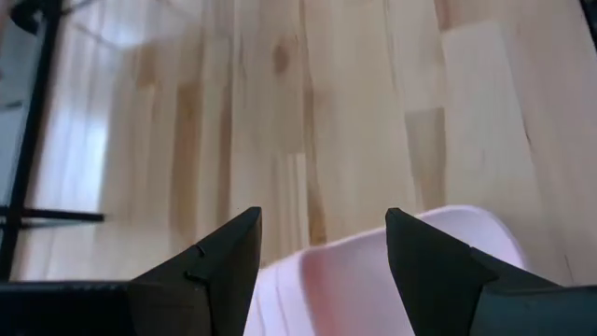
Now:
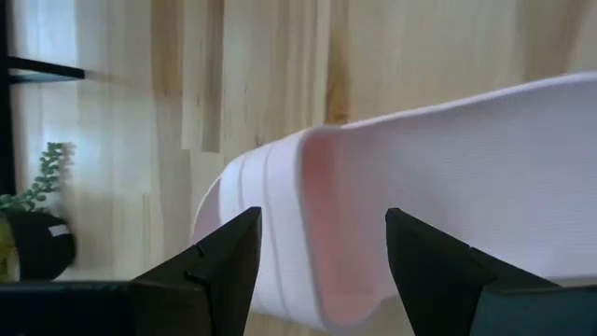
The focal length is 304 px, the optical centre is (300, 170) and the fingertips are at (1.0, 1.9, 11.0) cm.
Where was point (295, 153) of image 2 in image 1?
[298, 268]
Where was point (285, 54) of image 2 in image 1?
[277, 199]
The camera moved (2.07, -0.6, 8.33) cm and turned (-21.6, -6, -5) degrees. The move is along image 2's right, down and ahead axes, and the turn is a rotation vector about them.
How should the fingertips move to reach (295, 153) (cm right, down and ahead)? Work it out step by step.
Match in image 1: (298, 268)
Lens distortion: small
Corrected for the turn = (298, 268) rotated by (21.6, 6, 5) degrees = (326, 151)
Parallax in x = 326 - 295 = 31 px
Pixels from centre = 326 - 300 = 26 px
Depth = (focal length * move right - pixels from centre * move ahead) / parallax = (304 * 2.07 - 26 * 8.33) / 31 = (629.28 - 216.58) / 31 = 412.7 / 31 = 13.3 cm
Right of the camera = (x - centre x) * depth / focal length = (295 - 300) * 13.3 / 304 = -0.2 cm
Down from the camera = (y - centre y) * depth / focal length = (153 - 170) * 13.3 / 304 = -0.7 cm
Offset = (right, down, depth) - fingertips = (-0.2, -0.7, 13.3) - (1.0, 1.9, 11.0) = (-1.2, -2.6, 2.3) cm
Would the fingertips close on that exact spot? no
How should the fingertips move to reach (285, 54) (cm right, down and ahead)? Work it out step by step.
Match in image 1: (277, 199)
Lens distortion: small
Corrected for the turn = (277, 199) rotated by (21.6, 6, 5) degrees = (312, 81)
Parallax in x = 312 - 285 = 27 px
Pixels from centre = 312 - 300 = 12 px
Depth = (focal length * move right - pixels from centre * move ahead) / parallax = (304 * 2.07 - 12 * 8.33) / 27 = (629.28 - 99.96) / 27 = 529.32 / 27 = 19.6 cm
Right of the camera = (x - centre x) * depth / focal length = (285 - 300) * 19.6 / 304 = -1.0 cm
Down from the camera = (y - centre y) * depth / focal length = (54 - 170) * 19.6 / 304 = -7.5 cm
Offset = (right, down, depth) - fingertips = (-1.0, -7.5, 19.6) - (1.0, 1.9, 11.0) = (-2.0, -9.4, 8.6) cm
Would the fingertips close on that exact spot? no
